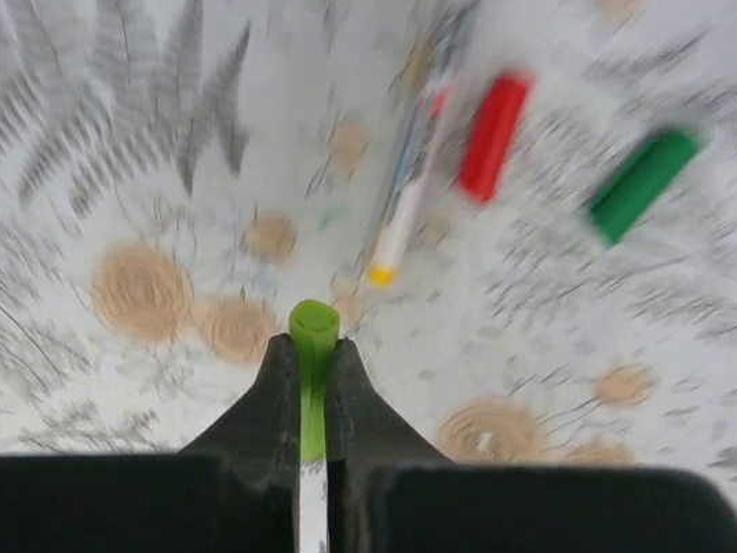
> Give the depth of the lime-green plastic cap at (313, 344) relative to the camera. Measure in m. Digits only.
0.132
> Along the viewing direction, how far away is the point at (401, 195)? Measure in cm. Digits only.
20.7
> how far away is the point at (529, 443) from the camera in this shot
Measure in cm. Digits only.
23.5
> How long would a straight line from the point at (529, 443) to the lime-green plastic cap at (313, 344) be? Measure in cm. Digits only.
13.6
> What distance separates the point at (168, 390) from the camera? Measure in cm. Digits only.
23.7
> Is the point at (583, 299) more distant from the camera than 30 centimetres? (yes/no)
no
